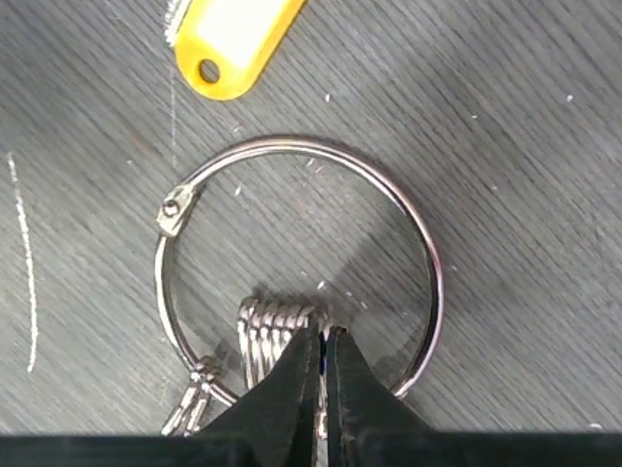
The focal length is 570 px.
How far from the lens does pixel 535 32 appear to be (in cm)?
12.6

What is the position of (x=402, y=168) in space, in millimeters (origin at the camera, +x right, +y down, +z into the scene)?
(23, -16, 144)

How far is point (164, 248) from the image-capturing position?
0.168 metres

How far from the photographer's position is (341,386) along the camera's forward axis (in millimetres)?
99

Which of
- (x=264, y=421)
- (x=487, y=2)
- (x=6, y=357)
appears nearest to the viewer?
(x=264, y=421)

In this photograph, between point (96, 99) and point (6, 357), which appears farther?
point (6, 357)

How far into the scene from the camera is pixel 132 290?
0.588 feet

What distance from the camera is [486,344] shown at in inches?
6.00

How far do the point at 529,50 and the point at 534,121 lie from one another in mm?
16

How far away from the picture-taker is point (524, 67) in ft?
0.422

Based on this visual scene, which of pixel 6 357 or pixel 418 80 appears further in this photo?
pixel 6 357

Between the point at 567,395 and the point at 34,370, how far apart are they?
17.8 centimetres

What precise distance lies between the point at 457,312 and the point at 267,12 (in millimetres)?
89

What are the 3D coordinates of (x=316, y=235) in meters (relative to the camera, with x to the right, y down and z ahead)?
(0.002, 0.001, 0.156)

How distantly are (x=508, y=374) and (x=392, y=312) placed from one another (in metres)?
0.037

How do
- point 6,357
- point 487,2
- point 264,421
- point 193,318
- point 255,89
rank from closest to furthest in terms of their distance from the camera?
1. point 264,421
2. point 487,2
3. point 255,89
4. point 193,318
5. point 6,357

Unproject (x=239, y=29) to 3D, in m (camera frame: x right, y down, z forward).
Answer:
(-0.017, -0.048, 0.139)

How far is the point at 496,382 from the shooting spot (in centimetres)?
15.5

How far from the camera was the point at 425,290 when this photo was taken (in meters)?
0.152

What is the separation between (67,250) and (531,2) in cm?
14.7

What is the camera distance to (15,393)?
21.0cm

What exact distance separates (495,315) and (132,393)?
12.4cm
